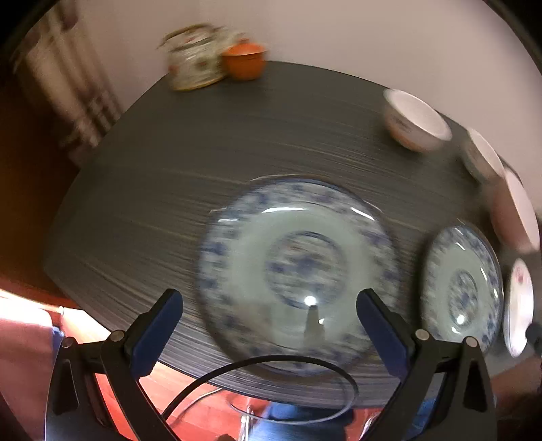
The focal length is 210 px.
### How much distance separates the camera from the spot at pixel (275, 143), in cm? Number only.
27.1

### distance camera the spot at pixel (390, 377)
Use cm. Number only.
15.3

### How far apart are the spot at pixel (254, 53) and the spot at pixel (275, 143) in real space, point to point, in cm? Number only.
21.3

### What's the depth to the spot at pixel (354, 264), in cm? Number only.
20.5

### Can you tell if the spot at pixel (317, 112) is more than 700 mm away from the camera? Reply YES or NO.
NO

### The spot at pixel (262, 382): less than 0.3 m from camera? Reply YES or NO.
YES

